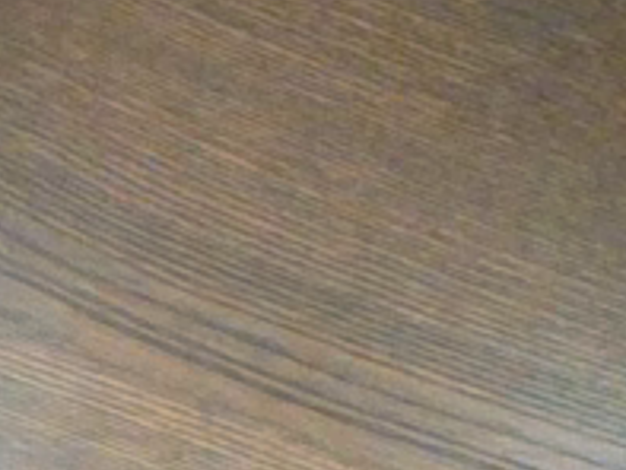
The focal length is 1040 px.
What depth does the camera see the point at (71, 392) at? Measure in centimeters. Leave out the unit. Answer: 28.9
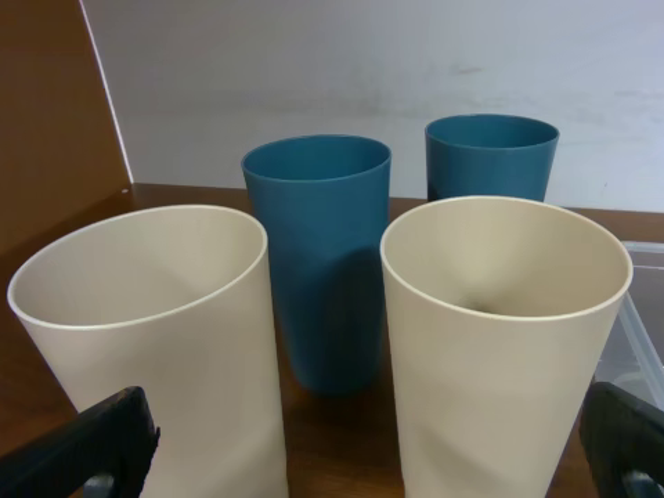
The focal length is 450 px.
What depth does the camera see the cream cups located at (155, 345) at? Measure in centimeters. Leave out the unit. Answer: 14.9
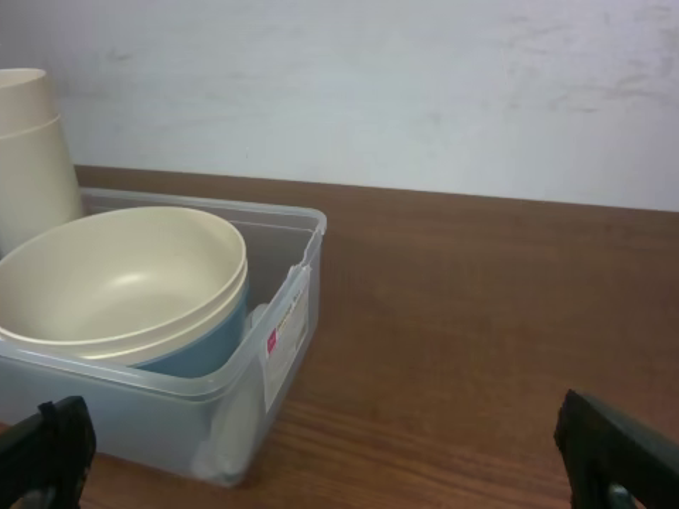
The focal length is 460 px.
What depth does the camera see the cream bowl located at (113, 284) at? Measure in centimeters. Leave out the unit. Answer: 36.8
